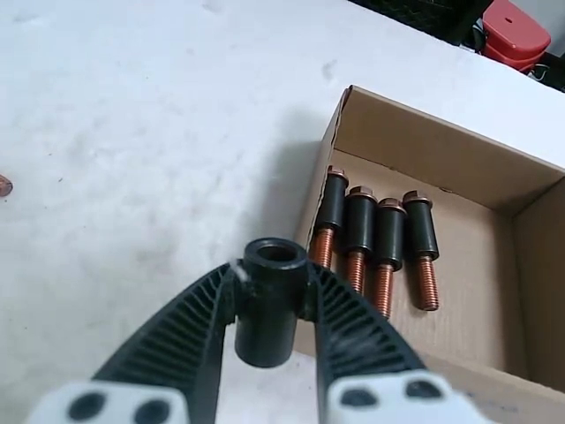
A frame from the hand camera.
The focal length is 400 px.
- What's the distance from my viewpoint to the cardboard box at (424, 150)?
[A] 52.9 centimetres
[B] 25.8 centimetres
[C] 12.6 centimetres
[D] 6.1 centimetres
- B
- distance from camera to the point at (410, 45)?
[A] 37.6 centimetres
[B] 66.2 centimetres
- A
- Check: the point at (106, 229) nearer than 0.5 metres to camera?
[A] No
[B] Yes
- B
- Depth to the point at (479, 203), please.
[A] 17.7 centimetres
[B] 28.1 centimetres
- B
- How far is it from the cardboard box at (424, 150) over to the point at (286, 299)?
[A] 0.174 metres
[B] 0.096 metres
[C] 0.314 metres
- A
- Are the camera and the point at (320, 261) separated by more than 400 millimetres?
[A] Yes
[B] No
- B
